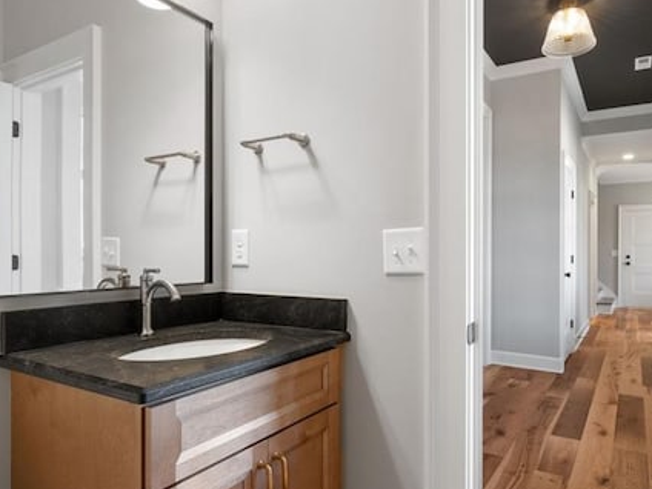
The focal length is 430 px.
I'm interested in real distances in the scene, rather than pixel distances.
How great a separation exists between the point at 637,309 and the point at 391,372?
27.1 feet

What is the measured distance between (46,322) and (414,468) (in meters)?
1.04

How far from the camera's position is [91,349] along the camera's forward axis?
1203mm

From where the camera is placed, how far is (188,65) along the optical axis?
1584mm

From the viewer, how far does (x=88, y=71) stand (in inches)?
54.2

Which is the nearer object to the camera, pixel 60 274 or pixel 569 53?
pixel 60 274

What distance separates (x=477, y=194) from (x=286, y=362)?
66cm

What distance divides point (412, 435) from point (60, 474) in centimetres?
82

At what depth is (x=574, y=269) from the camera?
4.21 meters

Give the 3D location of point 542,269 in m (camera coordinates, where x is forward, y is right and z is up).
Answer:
(3.50, 1.87, -0.22)

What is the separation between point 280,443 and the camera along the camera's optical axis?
1097mm

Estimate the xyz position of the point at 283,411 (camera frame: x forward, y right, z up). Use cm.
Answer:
(111, -10, -42)

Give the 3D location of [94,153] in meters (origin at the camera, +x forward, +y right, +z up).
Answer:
(1.39, -0.66, 0.26)

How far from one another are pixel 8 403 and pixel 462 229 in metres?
1.19

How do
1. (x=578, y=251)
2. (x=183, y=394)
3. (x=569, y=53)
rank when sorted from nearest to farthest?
(x=183, y=394) → (x=569, y=53) → (x=578, y=251)

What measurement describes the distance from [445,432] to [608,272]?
9097 millimetres

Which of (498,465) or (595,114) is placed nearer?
(498,465)

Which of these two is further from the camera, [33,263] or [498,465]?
[498,465]

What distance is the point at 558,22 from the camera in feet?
8.08

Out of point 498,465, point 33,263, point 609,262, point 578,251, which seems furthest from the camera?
point 609,262

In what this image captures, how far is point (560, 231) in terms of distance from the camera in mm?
3449

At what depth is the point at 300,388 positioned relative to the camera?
3.82ft

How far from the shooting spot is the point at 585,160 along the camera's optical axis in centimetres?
508
